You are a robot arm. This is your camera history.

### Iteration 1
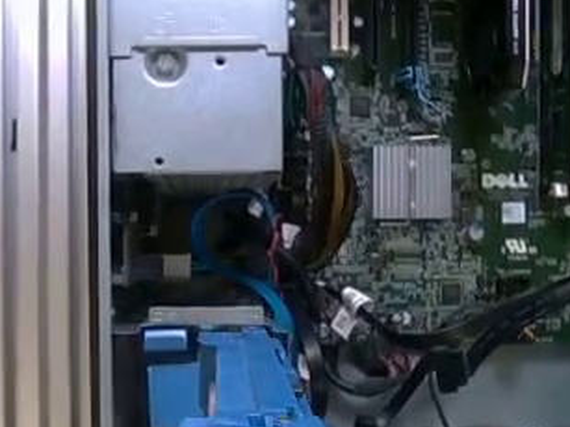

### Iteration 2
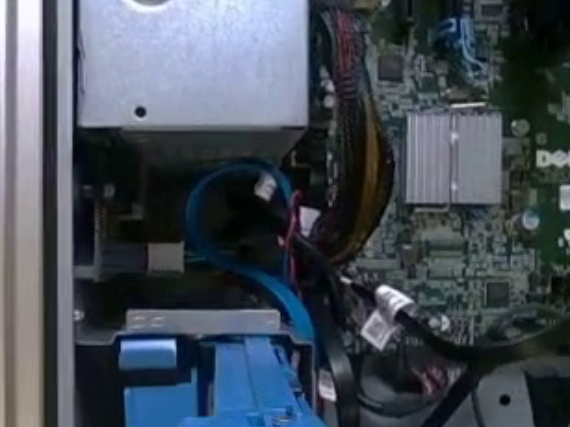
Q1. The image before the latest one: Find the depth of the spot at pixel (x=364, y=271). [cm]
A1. 42.3

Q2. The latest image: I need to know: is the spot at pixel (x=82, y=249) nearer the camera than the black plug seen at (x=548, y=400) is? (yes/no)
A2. no

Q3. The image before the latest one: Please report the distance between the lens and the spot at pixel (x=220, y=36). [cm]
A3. 27.1

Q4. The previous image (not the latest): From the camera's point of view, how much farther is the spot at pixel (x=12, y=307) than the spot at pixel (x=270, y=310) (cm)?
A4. 9.0

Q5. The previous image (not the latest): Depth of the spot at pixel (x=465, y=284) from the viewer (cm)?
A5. 43.0

